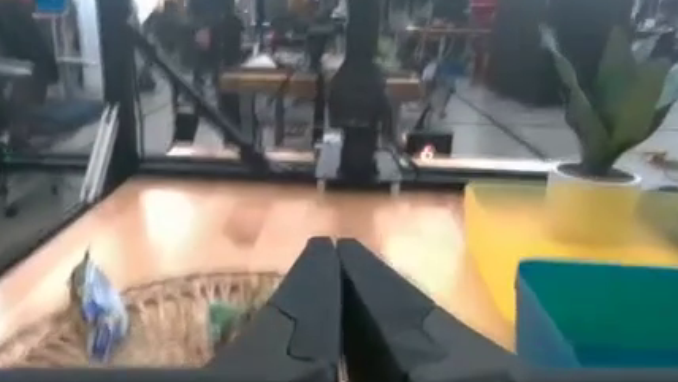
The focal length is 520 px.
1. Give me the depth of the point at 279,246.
Maybe 57.4 cm.
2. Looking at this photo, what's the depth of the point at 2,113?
76.1 cm.
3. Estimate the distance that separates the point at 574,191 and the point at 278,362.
Around 60.8 cm.
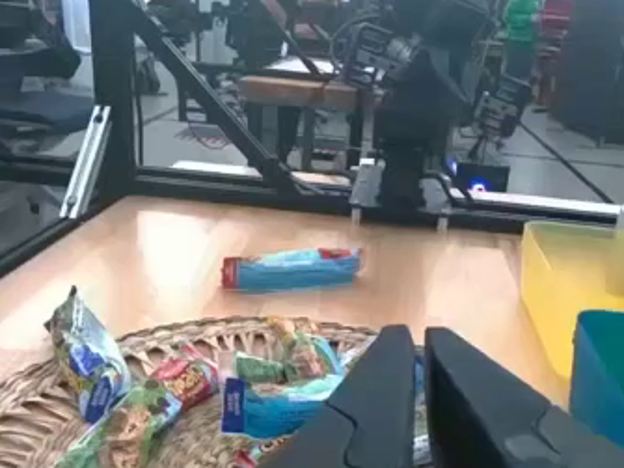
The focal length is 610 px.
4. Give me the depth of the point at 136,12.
Maybe 72.4 cm.
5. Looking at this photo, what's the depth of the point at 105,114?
75.8 cm.
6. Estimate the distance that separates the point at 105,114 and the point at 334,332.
Around 44.5 cm.
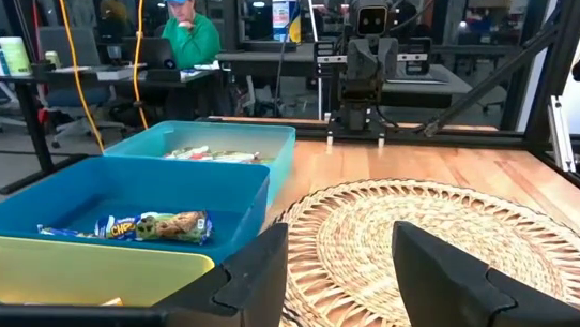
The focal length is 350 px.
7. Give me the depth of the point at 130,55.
Maybe 239.5 cm.
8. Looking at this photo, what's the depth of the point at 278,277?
8.5 cm.
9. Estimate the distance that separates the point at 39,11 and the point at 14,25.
Around 30.2 cm.
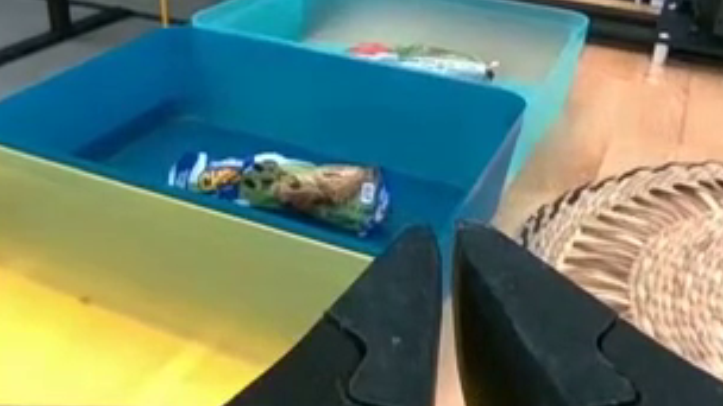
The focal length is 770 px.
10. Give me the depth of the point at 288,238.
Maybe 31.2 cm.
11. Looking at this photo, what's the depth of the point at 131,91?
50.3 cm.
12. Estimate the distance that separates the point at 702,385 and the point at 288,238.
Around 25.6 cm.
